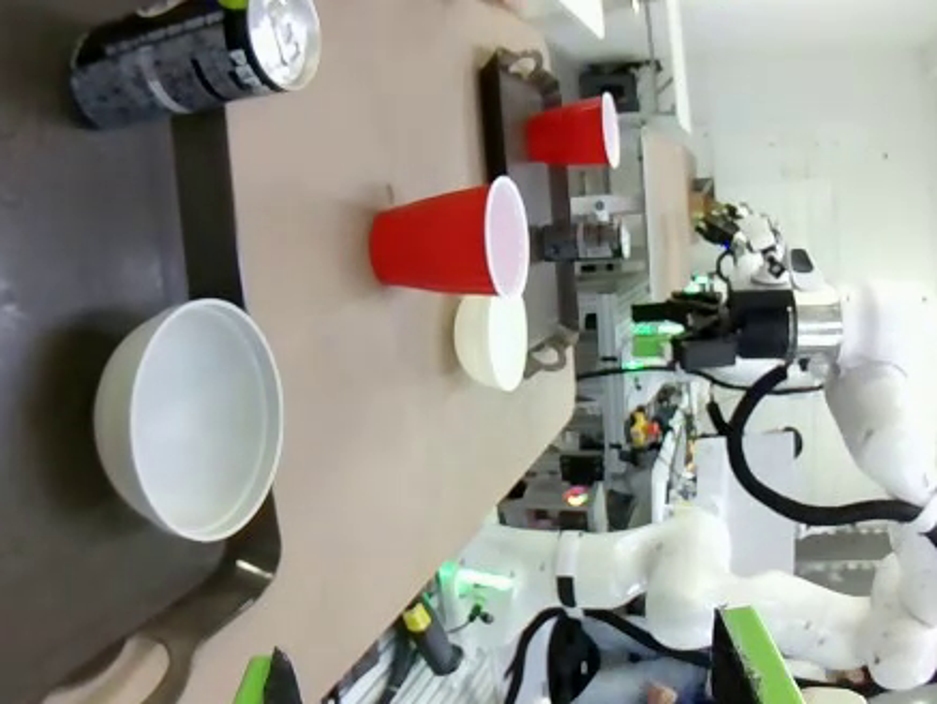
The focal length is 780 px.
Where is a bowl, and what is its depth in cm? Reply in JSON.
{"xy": [187, 400], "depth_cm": 38.1}
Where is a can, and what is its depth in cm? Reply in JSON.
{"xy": [191, 54], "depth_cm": 29.9}
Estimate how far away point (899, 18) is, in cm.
382.1
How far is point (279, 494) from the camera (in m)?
0.499
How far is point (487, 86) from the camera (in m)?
0.857
